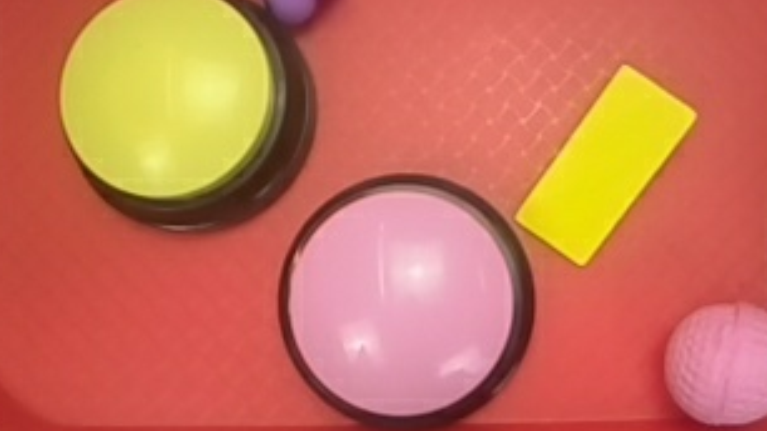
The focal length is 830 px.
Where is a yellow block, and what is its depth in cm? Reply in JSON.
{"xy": [637, 124], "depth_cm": 28.2}
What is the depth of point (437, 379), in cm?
26.2
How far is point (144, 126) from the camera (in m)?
0.26
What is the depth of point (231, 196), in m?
0.28
